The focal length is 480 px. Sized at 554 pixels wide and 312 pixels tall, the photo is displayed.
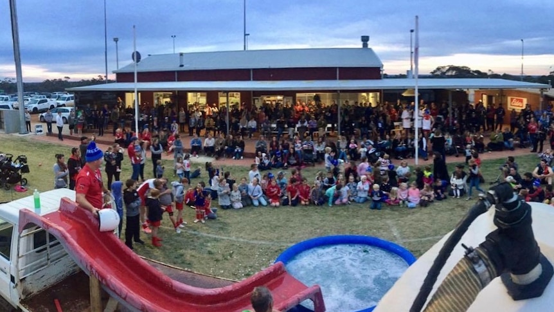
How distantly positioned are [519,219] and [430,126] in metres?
16.9

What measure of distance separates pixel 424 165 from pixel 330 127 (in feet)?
21.4

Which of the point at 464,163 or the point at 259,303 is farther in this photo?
the point at 464,163

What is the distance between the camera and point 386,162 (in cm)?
1391

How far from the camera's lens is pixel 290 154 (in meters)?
17.0

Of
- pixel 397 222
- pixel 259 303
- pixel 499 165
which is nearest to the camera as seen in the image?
pixel 259 303

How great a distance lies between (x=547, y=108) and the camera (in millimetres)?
23969

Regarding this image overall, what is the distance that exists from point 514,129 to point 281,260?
16623 mm

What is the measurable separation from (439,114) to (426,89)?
263cm

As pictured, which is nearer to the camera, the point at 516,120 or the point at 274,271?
the point at 274,271

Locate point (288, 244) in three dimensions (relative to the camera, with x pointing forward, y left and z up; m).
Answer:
(9.98, -0.23, -1.83)

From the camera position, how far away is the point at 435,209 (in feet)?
39.6

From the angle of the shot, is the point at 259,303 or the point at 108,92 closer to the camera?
the point at 259,303

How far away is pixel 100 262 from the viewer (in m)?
5.36

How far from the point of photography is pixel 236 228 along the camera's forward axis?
1105 cm

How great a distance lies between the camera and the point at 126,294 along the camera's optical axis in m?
4.95

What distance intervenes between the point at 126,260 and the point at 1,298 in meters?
2.31

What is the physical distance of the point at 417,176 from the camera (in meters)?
13.4

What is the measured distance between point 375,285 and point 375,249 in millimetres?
1608

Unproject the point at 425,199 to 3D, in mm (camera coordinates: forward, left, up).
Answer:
(12461, -3821, -1127)

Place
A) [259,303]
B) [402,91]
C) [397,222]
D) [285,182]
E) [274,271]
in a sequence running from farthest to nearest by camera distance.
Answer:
[402,91] > [285,182] > [397,222] > [274,271] > [259,303]

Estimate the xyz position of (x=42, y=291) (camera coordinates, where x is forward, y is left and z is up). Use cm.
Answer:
(592, 288, -165)

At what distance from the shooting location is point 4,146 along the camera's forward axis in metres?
21.5
